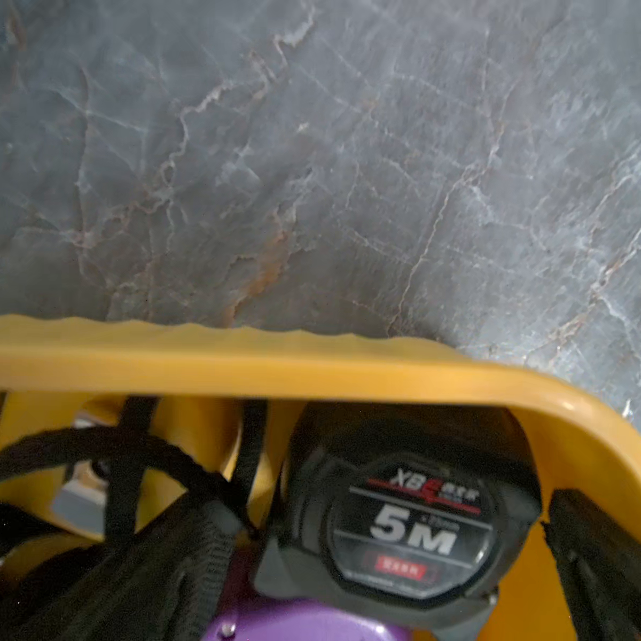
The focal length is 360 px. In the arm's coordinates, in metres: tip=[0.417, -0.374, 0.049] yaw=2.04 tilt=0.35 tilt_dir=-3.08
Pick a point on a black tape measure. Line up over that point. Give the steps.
Black tape measure: pixel (406, 510)
Spot straight below the gripper: (371, 516)
Gap right in the image ≈ 0.006 m
Gap up in the image ≈ 0.010 m
Image right, in the arm's axes = (cos(yaw), sin(yaw)) = (cos(2.04), sin(2.04)) = (-0.452, 0.892)
Image up, in the arm's axes = (-sin(yaw), cos(yaw)) = (-0.892, -0.452)
Move = gap right × image right + gap up × image up = 0.006 × (-0.452, 0.892) + 0.010 × (-0.892, -0.452) = (-0.012, 0.001) m
Goal = tip + move = (0.417, -0.374) + (-0.012, 0.001) = (0.405, -0.373) m
Length of the move = √((-0.012)² + 0.001²) = 0.012 m
Lined up already (within 0.02 m)? 0.012 < 0.02, so yes
